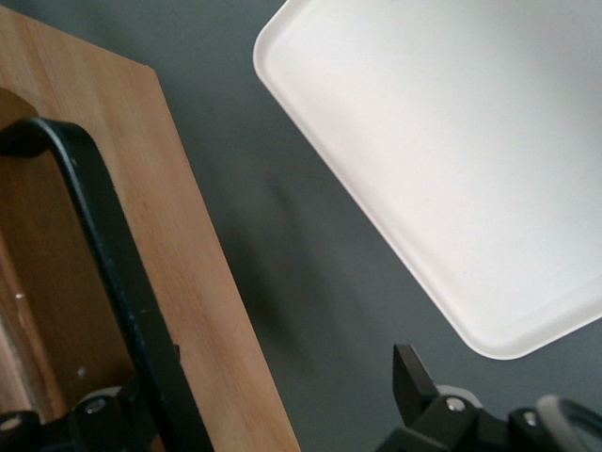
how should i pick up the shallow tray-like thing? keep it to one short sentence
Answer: grip it by its raised rim and keep it level as you lift.
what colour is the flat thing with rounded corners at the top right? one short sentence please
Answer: it's white.
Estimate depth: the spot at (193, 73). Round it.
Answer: It's roughly 40 centimeters from the lens.
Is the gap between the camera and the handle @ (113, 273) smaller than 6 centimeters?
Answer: nope
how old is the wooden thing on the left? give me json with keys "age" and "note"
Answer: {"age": null, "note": "can't tell its age from a photo"}
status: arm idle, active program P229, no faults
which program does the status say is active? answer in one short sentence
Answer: the active program is P229.
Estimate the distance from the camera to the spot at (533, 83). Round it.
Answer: 29 centimeters, roughly.
